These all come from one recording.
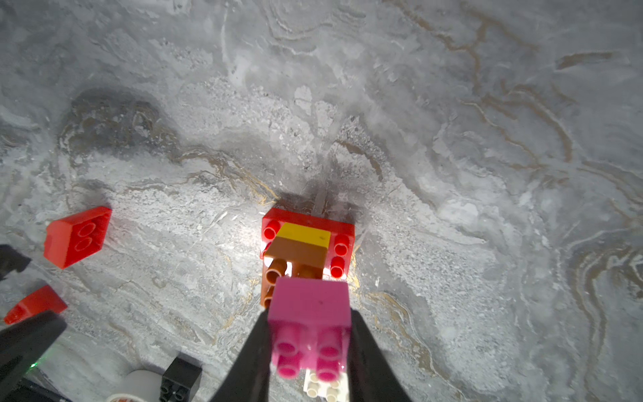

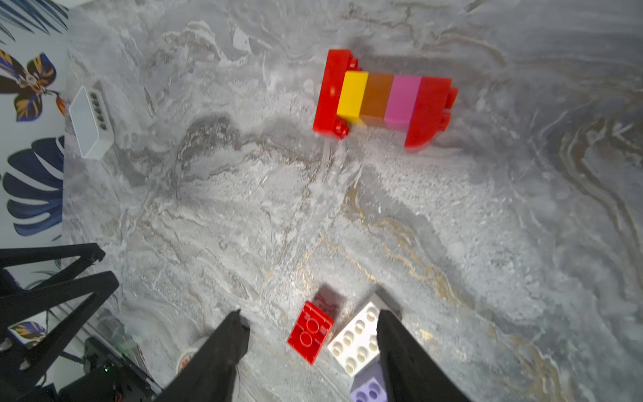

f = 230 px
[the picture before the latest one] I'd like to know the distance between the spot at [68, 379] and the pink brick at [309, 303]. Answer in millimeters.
406 mm or so.
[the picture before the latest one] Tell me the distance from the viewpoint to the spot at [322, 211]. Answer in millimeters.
165 mm or so.
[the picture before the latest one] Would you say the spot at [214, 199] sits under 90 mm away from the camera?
nope
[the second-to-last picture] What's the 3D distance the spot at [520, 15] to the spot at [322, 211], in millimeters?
I get 150 mm.
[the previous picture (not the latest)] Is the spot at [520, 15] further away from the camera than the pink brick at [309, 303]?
yep
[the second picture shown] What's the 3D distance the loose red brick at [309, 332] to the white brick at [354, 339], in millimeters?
Best guess: 44 mm.
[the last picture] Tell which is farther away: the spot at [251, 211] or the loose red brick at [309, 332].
That's the spot at [251, 211].
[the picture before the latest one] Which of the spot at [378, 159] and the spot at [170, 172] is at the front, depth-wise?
The spot at [378, 159], it seems.
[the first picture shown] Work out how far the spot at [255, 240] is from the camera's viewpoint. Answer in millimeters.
I'd say 181 mm.
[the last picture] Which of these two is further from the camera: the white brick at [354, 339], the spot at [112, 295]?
The spot at [112, 295] sits farther back.
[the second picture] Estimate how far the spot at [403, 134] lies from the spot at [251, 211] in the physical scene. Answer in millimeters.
Looks like 181 mm.
